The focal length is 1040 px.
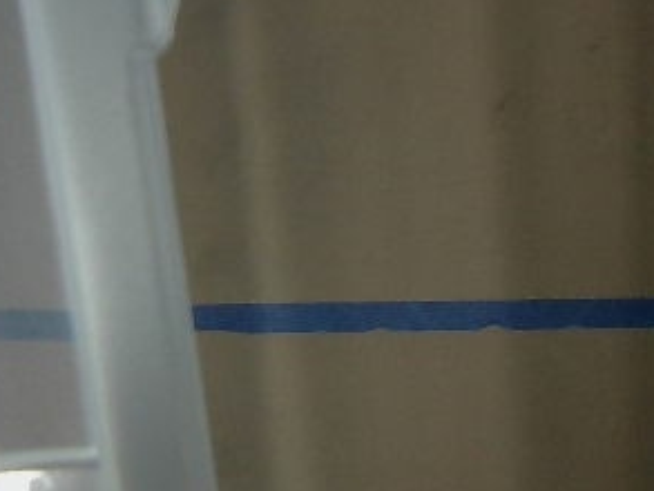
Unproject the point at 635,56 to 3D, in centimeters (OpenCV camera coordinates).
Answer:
(9.0, -5.5, 30.0)

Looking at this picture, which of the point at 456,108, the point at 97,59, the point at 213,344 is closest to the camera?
the point at 97,59

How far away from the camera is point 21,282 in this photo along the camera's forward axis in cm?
32.8

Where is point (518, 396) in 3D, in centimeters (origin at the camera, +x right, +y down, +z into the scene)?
(6.1, 4.8, 33.1)

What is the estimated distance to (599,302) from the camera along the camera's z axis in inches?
12.65

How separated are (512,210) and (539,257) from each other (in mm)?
17

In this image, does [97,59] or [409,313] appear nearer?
[97,59]

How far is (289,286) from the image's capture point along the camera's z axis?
325 mm

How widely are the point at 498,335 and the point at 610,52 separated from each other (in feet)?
0.307

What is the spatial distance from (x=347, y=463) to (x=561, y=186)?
4.45 inches

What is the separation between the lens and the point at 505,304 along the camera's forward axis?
0.323 metres

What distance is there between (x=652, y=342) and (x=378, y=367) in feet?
0.284

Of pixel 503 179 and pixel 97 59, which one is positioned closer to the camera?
pixel 97 59

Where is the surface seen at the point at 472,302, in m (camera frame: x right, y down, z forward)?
(0.045, 0.018, 0.323)

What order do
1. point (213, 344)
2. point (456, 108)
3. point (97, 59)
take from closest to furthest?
point (97, 59) → point (456, 108) → point (213, 344)

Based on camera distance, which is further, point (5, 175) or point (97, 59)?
point (5, 175)

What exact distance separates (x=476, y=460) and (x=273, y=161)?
117 millimetres

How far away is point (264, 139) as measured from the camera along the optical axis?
312 mm

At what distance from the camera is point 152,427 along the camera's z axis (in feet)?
0.800

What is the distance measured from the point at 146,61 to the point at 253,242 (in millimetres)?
65

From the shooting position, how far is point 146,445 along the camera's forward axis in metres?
0.218

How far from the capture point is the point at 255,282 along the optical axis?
1.066 ft

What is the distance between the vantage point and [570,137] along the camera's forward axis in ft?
1.008
